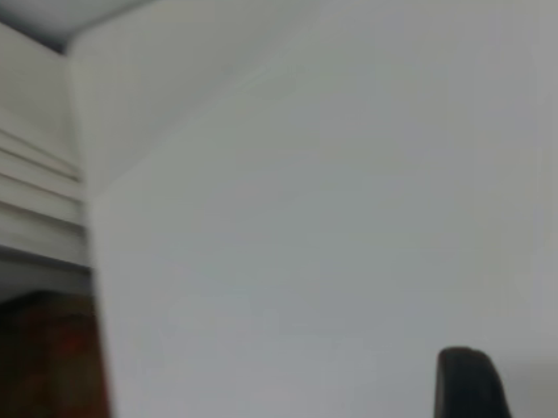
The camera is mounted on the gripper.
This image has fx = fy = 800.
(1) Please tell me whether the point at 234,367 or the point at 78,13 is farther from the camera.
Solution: The point at 78,13
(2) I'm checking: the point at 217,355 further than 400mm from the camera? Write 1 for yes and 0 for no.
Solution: 1
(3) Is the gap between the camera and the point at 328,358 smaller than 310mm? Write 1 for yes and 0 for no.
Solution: 0
